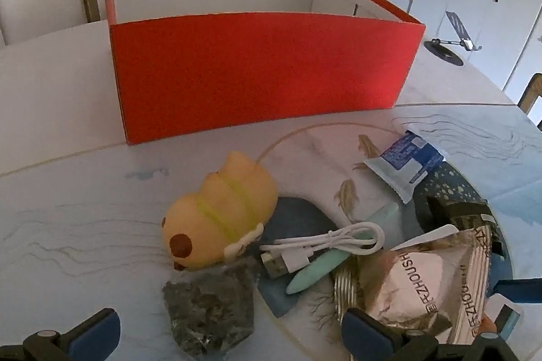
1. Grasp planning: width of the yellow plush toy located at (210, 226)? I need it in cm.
Around 4 cm across.
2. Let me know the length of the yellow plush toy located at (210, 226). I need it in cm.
8 cm, roughly.
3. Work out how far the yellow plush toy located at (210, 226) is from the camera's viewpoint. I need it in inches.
Roughly 7 in.
